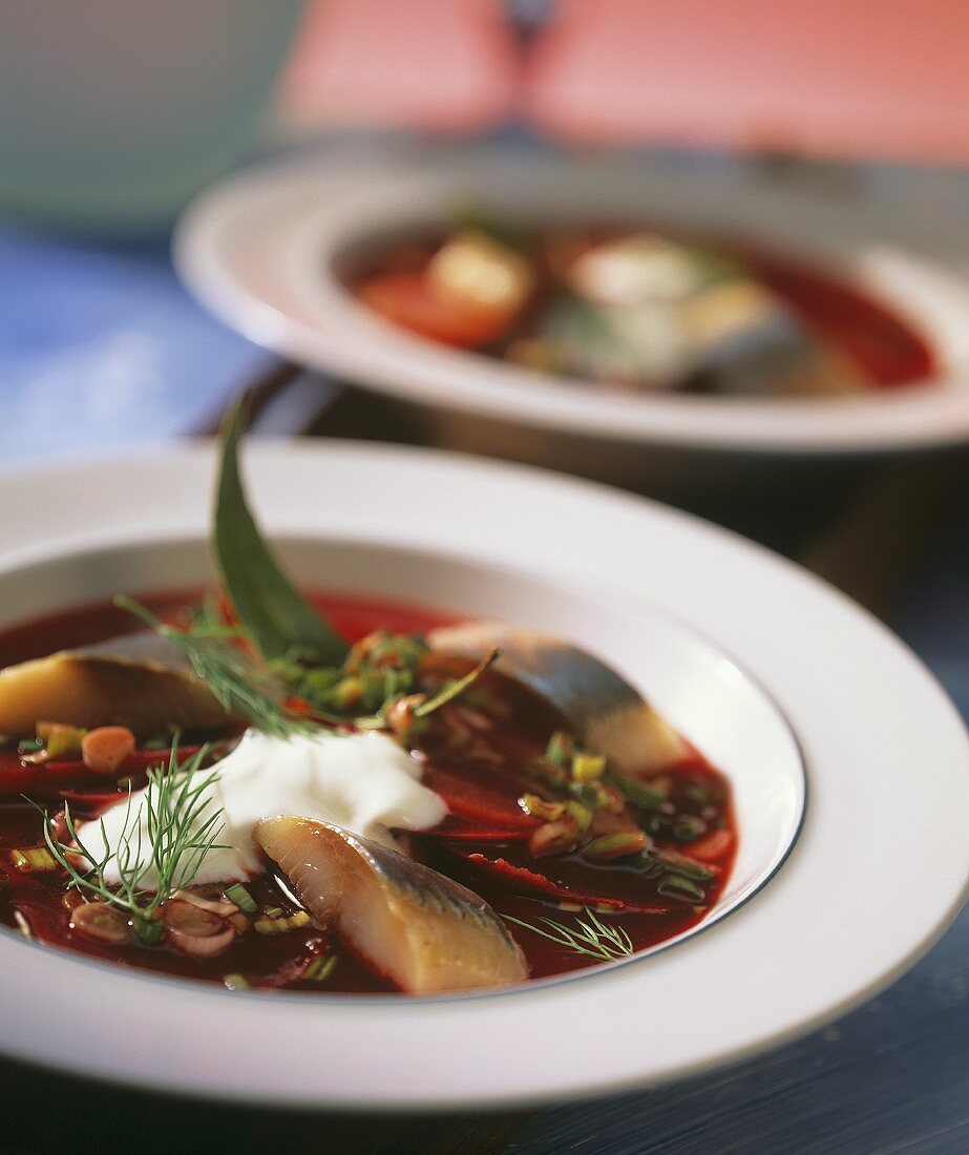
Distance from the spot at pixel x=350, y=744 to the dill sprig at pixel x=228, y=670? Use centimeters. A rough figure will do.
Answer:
3 centimetres
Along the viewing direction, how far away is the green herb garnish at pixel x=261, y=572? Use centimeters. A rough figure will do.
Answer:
42 centimetres
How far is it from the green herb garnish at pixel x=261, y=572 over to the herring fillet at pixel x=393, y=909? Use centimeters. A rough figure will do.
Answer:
11 centimetres
